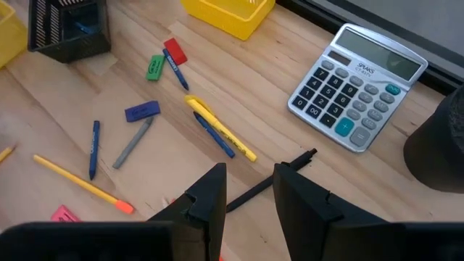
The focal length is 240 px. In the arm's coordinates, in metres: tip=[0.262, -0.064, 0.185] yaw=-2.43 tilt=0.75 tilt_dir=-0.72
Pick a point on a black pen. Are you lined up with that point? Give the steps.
Black pen: pixel (256, 189)
Where the gripper would land if it went straight down: (258, 206)
Error right in the image: about -0.001 m
Error up in the image: about 0.021 m
Image right, in the arm's axes = (cos(yaw), sin(yaw)) = (cos(-2.43), sin(-2.43)) = (-0.757, -0.653)
Image up, in the arm's axes = (-sin(yaw), cos(yaw)) = (0.653, -0.757)
Move = error right * image right + error up * image up = -0.001 * (-0.757, -0.653) + 0.021 * (0.653, -0.757) = (0.014, -0.015) m
Goal = tip + move = (0.262, -0.064) + (0.014, -0.015) = (0.276, -0.079) m
Distance to move = sqrt(0.014^2 + (-0.015)^2) = 0.021 m
Lined up (within 0.02 m)? 0.021 >= 0.02, so no
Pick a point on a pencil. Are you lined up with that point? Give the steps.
Pencil: pixel (80, 183)
Where the gripper would land if it went straight down: (258, 206)
Error right in the image: about -0.237 m
Error up in the image: about 0.029 m
Image right, in the arm's axes = (cos(yaw), sin(yaw)) = (cos(-2.43), sin(-2.43)) = (-0.757, -0.653)
Image up, in the arm's axes = (-sin(yaw), cos(yaw)) = (0.653, -0.757)
Move = error right * image right + error up * image up = -0.237 * (-0.757, -0.653) + 0.029 * (0.653, -0.757) = (0.198, 0.133) m
Goal = tip + move = (0.262, -0.064) + (0.198, 0.133) = (0.460, 0.069) m
Distance to move = sqrt(0.198^2 + 0.133^2) = 0.239 m
Lined up (within 0.02 m)? 0.239 >= 0.02, so no
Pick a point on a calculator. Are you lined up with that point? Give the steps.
Calculator: pixel (359, 87)
Where the gripper would land if it went straight down: (258, 206)
Error right in the image: about 0.141 m
Error up in the image: about 0.151 m
Image right, in the arm's axes = (cos(yaw), sin(yaw)) = (cos(-2.43), sin(-2.43)) = (-0.757, -0.653)
Image up, in the arm's axes = (-sin(yaw), cos(yaw)) = (0.653, -0.757)
Move = error right * image right + error up * image up = 0.141 * (-0.757, -0.653) + 0.151 * (0.653, -0.757) = (-0.008, -0.206) m
Goal = tip + move = (0.262, -0.064) + (-0.008, -0.206) = (0.254, -0.270) m
Distance to move = sqrt((-0.008)^2 + (-0.206)^2) = 0.206 m
Lined up (within 0.02 m)? 0.206 >= 0.02, so no
